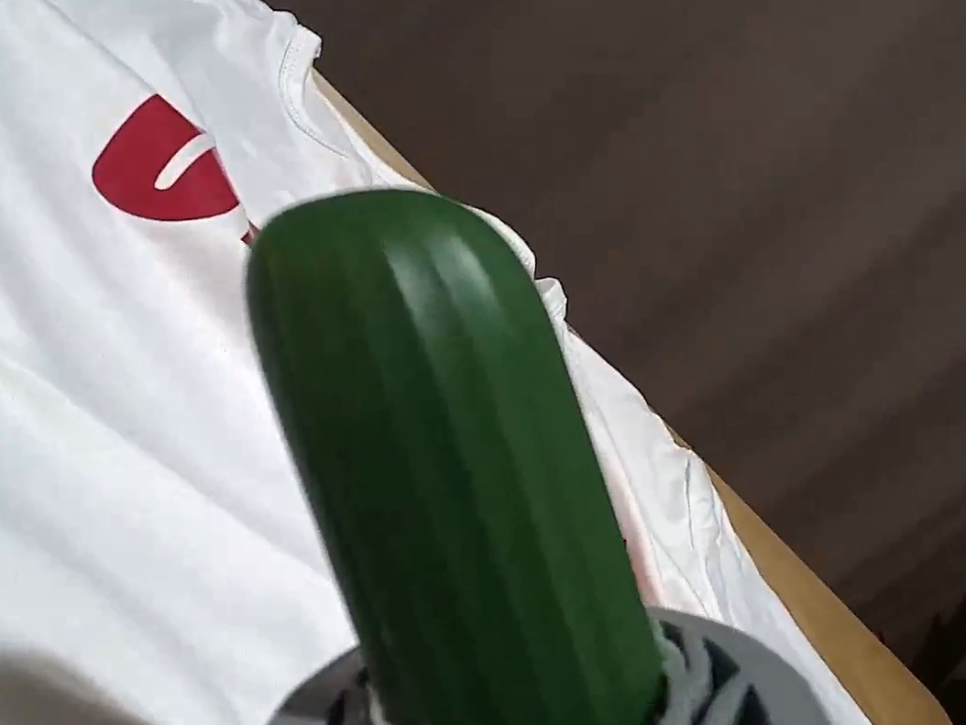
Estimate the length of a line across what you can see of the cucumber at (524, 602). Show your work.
Real size ≈ 2.9 cm
Edge pixels: (365, 657), (630, 567)
Size in the image = √((630 − 365)² + (657 − 567)²) = 280 px
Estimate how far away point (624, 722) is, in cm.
8.8
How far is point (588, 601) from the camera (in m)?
0.087
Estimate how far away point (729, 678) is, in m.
0.094
